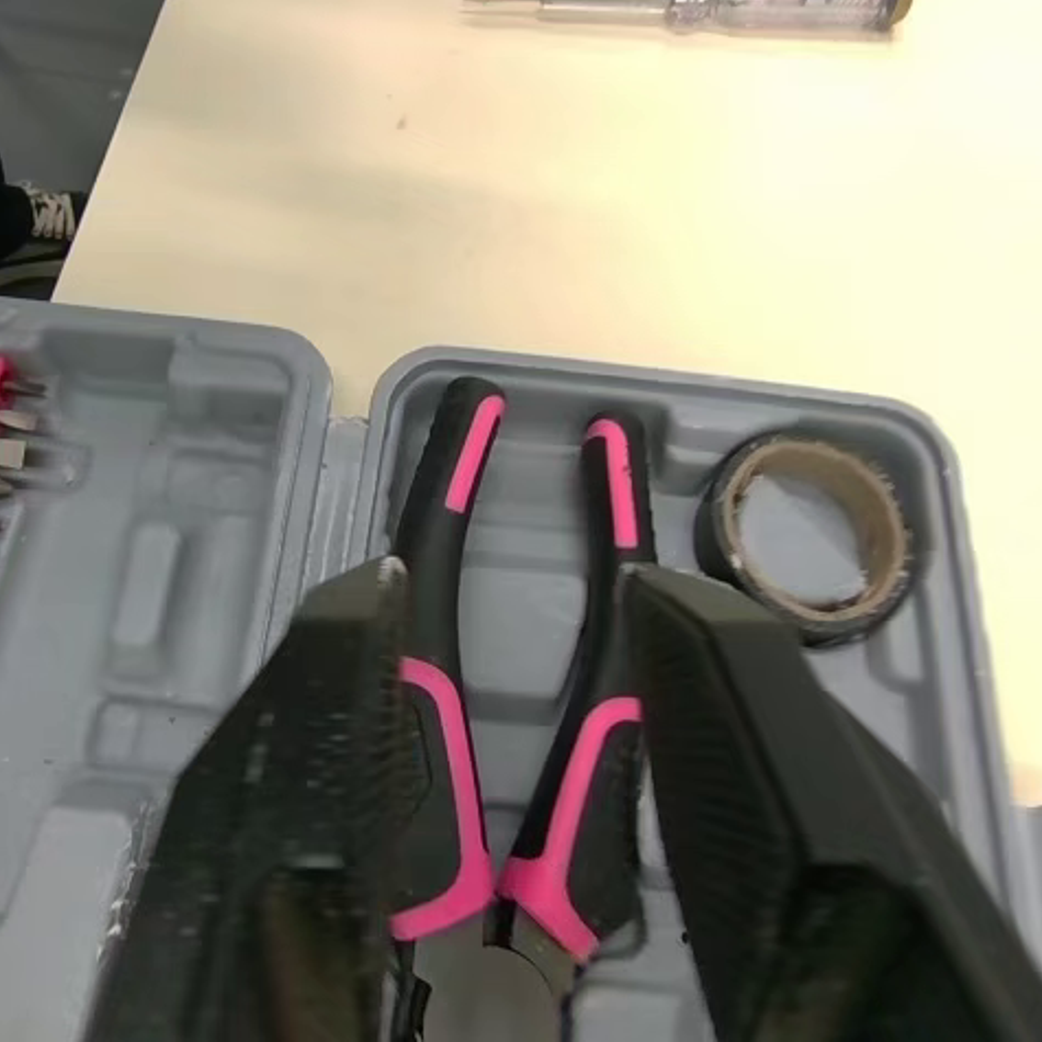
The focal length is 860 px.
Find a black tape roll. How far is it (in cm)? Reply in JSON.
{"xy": [814, 461], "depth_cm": 17.5}
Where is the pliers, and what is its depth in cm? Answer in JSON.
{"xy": [562, 898], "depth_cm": 13.8}
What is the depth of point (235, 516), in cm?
17.4
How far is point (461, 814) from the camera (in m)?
0.14
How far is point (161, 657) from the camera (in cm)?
16.0
